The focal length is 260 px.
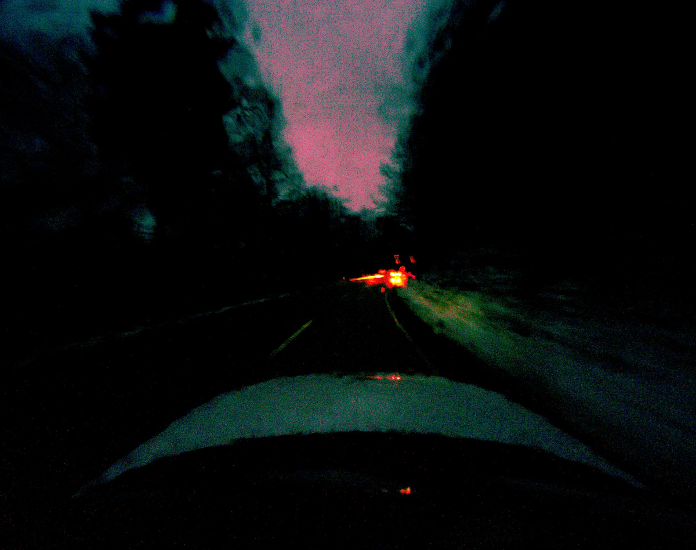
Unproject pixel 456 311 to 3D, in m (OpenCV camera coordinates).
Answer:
(3.55, 1.27, 8.95)

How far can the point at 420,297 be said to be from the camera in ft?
49.5

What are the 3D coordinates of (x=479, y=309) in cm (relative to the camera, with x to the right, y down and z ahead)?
(380, 107, 780)

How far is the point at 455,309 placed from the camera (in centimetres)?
907

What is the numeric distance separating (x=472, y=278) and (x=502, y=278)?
171 centimetres

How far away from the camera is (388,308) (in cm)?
1132

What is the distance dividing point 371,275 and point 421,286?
4300 centimetres

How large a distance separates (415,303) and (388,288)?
11745 mm

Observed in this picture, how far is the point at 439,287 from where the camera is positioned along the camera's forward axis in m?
13.2

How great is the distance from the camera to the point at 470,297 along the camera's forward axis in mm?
9058

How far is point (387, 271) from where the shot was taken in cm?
6097

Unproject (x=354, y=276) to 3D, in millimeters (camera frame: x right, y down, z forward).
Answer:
(318, 557, 52934)

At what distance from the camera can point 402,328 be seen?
733cm

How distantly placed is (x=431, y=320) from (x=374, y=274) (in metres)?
56.5

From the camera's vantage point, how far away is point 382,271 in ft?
235

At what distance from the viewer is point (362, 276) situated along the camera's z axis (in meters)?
59.0

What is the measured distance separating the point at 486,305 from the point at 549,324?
223 cm
